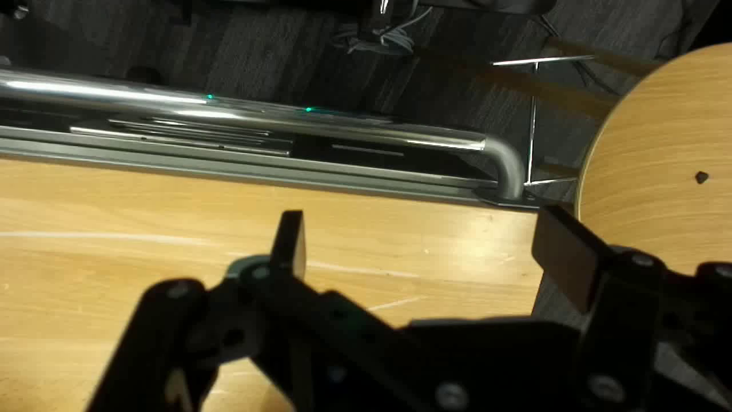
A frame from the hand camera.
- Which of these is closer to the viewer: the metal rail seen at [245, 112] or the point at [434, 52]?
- the metal rail seen at [245, 112]
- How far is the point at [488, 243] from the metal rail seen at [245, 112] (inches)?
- 9.6 in
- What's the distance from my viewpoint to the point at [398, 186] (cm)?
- 36.9 cm
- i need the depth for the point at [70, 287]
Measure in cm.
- 35.4 cm
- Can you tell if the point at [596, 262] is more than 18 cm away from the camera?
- nope
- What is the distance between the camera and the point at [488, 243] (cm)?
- 38.3 cm
